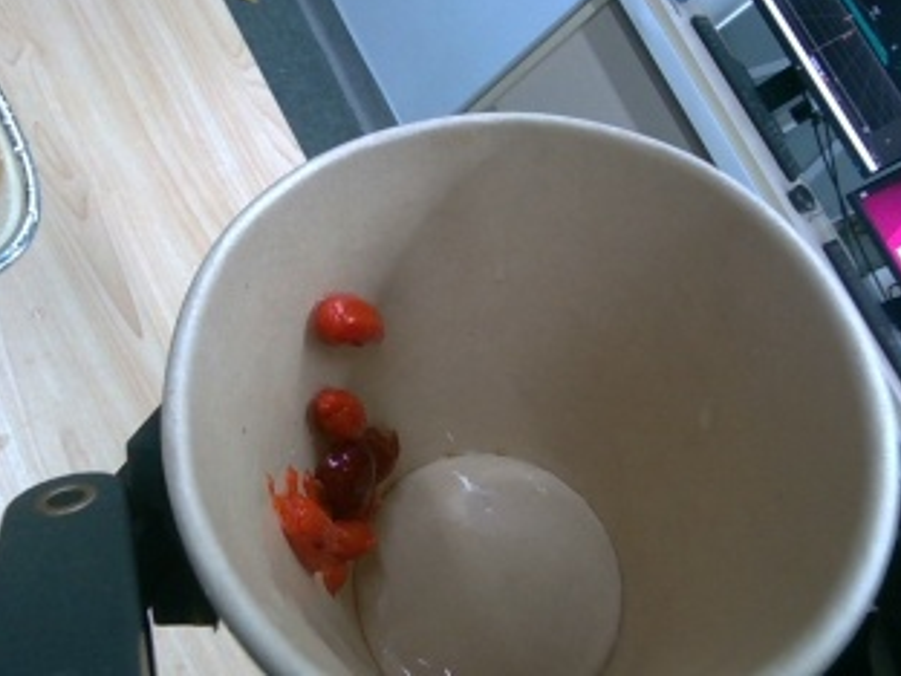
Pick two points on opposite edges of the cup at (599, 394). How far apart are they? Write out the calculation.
Actual span ≈ 7.8 cm
Edge pixels: (166, 394), (885, 394)
Span in pixels = 885 - 166 = 719 px
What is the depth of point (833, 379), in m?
0.073
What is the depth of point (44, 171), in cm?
33.2
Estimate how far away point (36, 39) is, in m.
0.364
